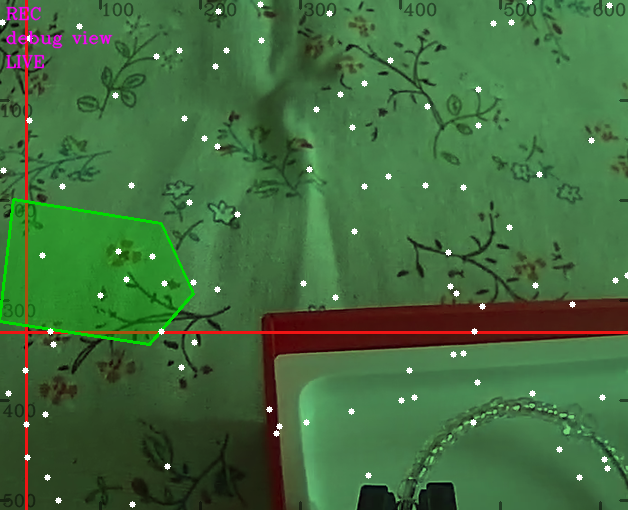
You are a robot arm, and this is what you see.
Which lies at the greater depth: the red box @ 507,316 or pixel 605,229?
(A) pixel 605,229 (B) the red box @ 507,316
(A)
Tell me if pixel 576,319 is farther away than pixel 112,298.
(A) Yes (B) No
(B)
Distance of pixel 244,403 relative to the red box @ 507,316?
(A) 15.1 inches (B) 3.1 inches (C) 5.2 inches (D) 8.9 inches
(B)
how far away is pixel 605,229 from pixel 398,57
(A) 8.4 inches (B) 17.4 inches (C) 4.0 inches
(C)
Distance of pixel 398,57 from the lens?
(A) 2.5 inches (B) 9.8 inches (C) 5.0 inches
(B)
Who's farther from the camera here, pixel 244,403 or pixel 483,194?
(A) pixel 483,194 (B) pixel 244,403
(A)
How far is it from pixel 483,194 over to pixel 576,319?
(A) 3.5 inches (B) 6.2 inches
(A)
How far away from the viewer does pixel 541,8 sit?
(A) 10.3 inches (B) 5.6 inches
(A)
